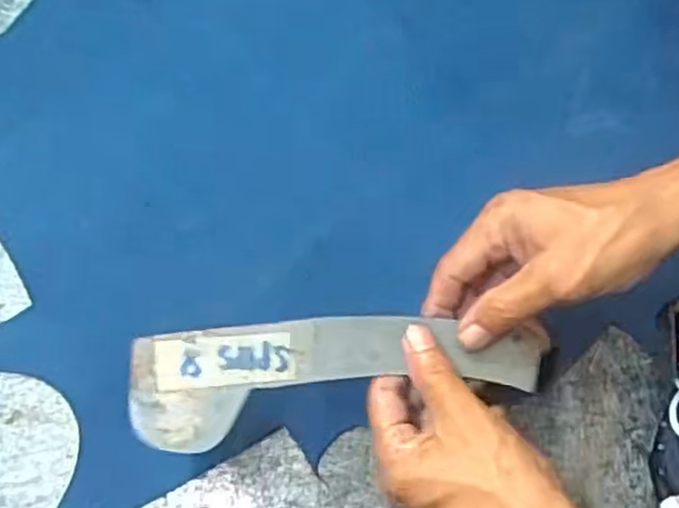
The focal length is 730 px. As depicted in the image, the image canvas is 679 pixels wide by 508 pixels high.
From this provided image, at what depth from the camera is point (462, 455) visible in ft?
1.08

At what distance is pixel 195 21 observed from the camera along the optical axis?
0.55 m

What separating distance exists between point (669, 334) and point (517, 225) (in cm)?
16.3

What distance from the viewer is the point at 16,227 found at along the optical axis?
0.49 m

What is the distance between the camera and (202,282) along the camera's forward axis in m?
0.47

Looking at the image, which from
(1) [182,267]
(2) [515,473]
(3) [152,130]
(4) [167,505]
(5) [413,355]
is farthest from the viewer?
(3) [152,130]

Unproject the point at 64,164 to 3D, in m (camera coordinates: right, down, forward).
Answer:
(-0.187, -0.061, 0.504)

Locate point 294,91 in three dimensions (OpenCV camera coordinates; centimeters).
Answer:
(-3.2, -11.7, 52.9)

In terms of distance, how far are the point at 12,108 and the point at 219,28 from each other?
15.7 centimetres

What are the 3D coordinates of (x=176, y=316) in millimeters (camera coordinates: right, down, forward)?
(-102, 39, 459)

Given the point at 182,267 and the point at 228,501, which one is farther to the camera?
the point at 182,267

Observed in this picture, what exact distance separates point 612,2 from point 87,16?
39.0 centimetres

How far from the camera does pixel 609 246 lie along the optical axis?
0.35 m

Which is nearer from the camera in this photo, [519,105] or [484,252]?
[484,252]

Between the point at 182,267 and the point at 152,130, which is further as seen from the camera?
the point at 152,130

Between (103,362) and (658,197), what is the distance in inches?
12.88

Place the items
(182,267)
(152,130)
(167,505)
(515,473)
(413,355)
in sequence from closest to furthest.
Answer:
(515,473), (413,355), (167,505), (182,267), (152,130)

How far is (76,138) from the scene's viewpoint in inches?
20.21

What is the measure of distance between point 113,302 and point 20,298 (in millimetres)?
57

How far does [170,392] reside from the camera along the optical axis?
13.76 inches

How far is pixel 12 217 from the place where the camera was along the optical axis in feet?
1.60

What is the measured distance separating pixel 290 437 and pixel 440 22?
32.5cm

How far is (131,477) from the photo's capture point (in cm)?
42.0
